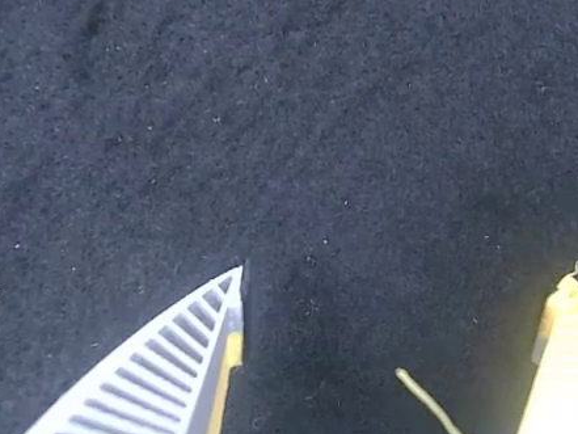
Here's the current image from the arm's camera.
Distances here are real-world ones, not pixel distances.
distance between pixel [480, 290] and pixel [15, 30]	14.6 centimeters.
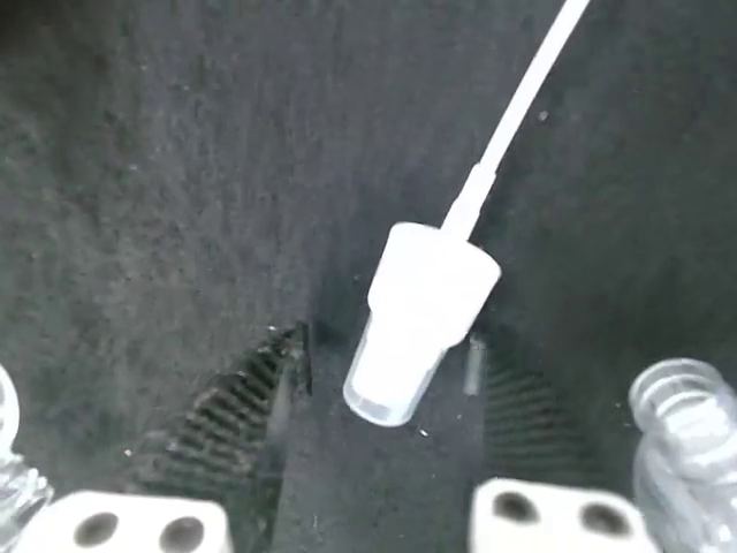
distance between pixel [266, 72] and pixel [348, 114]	1.8 centimeters.
